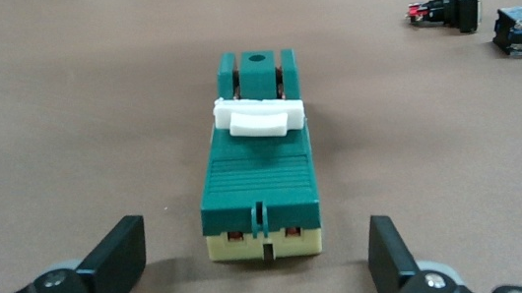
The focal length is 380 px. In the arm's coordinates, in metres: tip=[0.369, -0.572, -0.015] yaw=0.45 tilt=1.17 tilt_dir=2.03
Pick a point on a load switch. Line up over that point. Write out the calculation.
Load switch: at (261, 173)
Going straight down, the gripper lands at: (256, 238)
Gap right in the image ≈ 0.004 m
Gap up in the image ≈ 0.005 m
Image right, in the arm's axes = (cos(yaw), sin(yaw)) = (cos(0.45), sin(0.45)) = (0.900, 0.435)
Image up, in the arm's axes = (-sin(yaw), cos(yaw)) = (-0.435, 0.900)
Move = gap right × image right + gap up × image up = 0.004 × (0.900, 0.435) + 0.005 × (-0.435, 0.900) = (0.001, 0.006) m
Target = tip + move = (0.369, -0.572) + (0.001, 0.006) = (0.370, -0.566) m
Distance to move = √(0.001² + 0.006²) = 0.006 m
Lined up before the move (within 0.02 m)? 0.006 < 0.02, so yes
